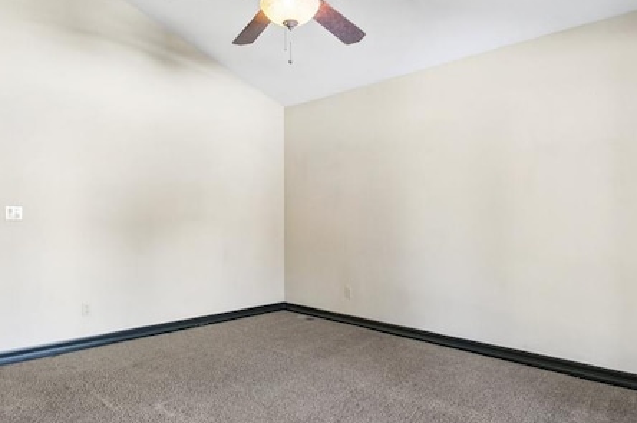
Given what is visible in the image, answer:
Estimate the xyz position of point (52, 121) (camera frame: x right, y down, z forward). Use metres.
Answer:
(-2.18, -0.74, 3.53)

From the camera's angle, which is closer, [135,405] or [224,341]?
[135,405]

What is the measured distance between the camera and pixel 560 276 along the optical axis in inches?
127

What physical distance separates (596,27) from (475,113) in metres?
0.97

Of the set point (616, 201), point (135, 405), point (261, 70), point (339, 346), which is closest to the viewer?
point (135, 405)

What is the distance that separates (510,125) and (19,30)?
3.93 metres

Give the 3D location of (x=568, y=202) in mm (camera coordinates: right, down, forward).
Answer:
(1822, -58, 3201)

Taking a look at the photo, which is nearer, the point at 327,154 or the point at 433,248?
the point at 433,248

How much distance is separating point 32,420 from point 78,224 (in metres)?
1.78

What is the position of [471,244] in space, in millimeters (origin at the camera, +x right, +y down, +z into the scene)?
(1300, 286, 3712)

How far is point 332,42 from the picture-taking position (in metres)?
3.96

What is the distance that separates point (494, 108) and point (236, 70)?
8.89 feet

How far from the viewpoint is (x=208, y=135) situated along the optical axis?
4.63 m

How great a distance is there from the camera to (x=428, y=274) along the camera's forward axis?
3990 mm

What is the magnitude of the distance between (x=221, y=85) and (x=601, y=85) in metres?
3.48

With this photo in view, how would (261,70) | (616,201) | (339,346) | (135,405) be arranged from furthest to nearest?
(261,70) > (339,346) > (616,201) > (135,405)

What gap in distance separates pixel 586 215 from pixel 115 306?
391 cm

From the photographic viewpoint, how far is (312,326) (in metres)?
4.50

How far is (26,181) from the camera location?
11.1 feet

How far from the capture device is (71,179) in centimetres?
363

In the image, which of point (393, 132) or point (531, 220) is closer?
point (531, 220)

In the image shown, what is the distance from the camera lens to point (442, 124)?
3.93 m

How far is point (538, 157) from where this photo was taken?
3352mm
